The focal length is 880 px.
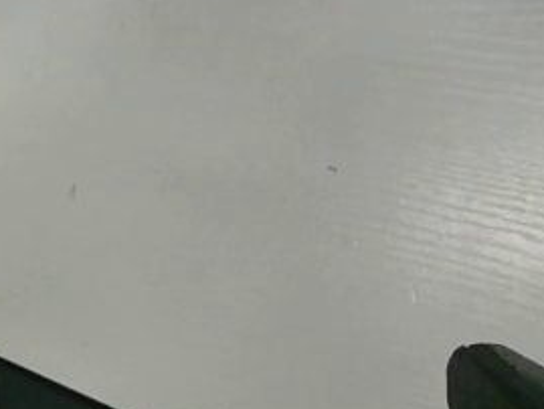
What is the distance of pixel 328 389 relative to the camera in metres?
0.360

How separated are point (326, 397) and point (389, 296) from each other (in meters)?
0.057

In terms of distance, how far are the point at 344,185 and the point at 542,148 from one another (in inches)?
3.06

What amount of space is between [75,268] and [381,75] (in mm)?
205

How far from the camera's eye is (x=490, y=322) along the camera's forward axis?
0.311 metres

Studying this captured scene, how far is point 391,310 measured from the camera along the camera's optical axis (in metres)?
0.335

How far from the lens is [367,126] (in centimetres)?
32.7

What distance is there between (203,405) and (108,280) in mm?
80

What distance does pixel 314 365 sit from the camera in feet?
1.189

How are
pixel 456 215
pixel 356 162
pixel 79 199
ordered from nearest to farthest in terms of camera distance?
pixel 456 215 < pixel 356 162 < pixel 79 199

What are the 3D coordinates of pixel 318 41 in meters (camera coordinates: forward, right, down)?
(0.333, 0.017, -0.061)

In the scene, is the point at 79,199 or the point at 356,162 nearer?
the point at 356,162

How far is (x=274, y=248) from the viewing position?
0.364 meters

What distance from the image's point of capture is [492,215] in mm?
303

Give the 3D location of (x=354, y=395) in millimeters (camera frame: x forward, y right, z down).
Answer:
(352, 33, 77)

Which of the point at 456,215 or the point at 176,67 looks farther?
the point at 176,67

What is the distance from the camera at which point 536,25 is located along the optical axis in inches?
11.14

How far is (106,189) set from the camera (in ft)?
1.380

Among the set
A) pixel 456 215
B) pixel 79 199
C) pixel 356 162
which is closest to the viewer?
pixel 456 215

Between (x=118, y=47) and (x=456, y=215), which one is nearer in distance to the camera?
(x=456, y=215)

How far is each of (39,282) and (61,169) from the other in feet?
0.232

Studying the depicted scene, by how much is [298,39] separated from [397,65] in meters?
0.044

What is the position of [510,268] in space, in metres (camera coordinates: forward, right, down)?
(0.302, 0.081, 0.022)
